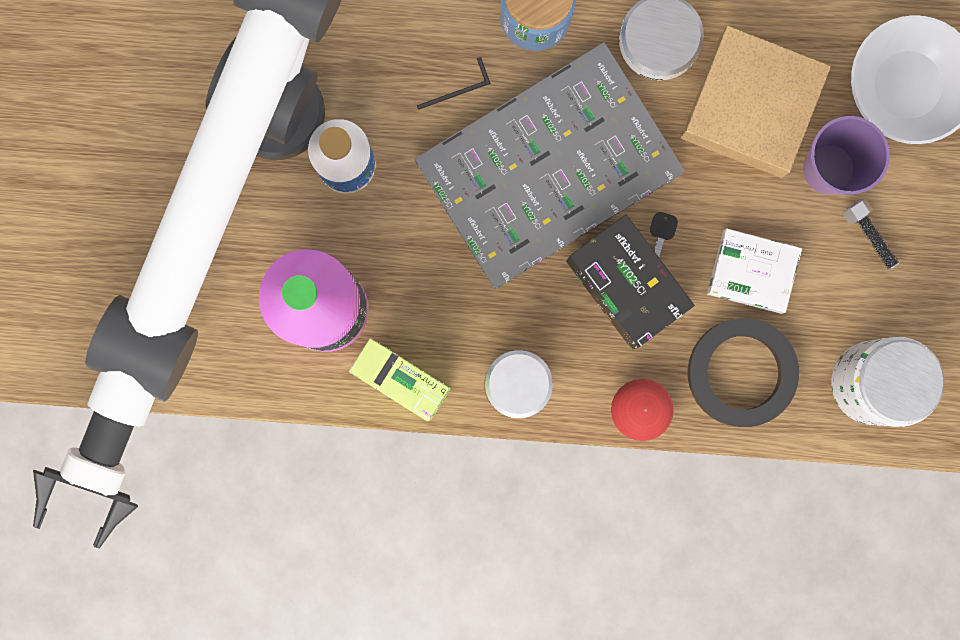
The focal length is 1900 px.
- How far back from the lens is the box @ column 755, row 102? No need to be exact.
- ~192 cm
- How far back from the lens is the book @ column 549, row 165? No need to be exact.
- ~195 cm
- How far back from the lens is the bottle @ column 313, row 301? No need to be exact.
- ~166 cm
